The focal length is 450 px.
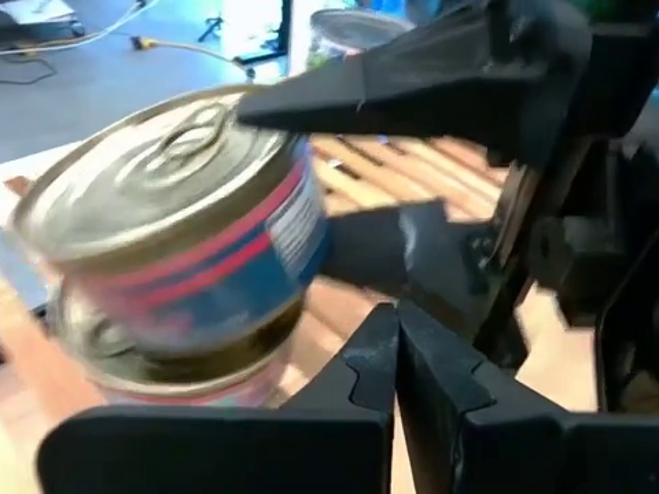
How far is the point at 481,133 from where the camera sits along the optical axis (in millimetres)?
106

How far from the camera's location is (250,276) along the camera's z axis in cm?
11.8

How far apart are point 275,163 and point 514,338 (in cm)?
9.5

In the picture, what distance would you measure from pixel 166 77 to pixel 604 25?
2.765m

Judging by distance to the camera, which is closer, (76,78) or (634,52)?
(634,52)

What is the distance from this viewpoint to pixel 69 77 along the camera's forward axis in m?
2.429

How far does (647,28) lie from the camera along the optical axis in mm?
86

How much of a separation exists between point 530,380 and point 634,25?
0.374m

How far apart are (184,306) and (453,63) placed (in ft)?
0.304

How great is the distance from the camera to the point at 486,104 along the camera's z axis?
0.102 metres

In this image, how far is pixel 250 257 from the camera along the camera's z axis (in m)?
0.115

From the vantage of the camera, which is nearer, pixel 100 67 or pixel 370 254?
pixel 370 254

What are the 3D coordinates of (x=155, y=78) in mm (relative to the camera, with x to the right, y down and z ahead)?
(-962, -933, 2508)

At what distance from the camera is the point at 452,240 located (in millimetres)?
156

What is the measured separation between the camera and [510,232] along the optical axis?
146 millimetres

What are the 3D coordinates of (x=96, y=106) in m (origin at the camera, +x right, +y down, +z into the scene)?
(-1.149, -0.695, 2.241)

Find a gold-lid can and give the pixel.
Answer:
(181,221)
